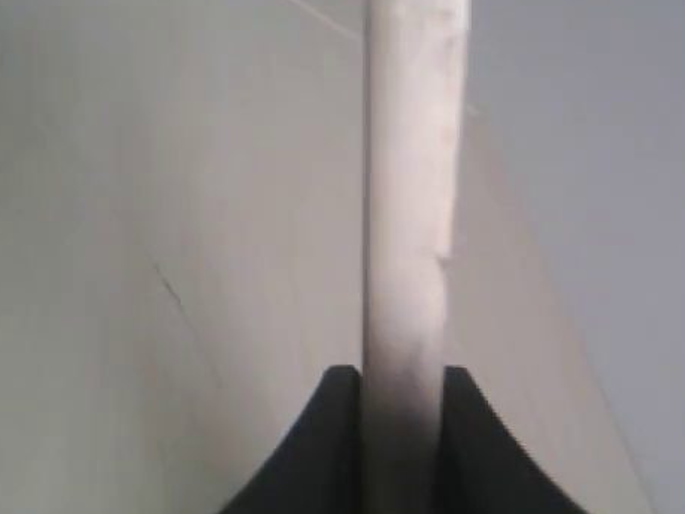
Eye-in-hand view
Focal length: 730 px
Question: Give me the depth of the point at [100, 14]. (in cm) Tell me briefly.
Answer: Close to 41.7 cm.

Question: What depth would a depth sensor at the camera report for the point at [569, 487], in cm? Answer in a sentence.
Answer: I'd say 43.3 cm.

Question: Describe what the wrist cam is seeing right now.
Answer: A long, pale, straight bar runs vertically from the top edge to the bottom edge, passing between two dark gripper fingers at the bottom. Behind it is a blurry, plain greyish-beige surface with a dark scratch-like mark on the left and a bluish-grey area on the right.

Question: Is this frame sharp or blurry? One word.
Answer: Blurry

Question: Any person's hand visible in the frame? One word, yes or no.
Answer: No

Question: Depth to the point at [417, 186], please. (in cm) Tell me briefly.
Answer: 7.8 cm, roughly.

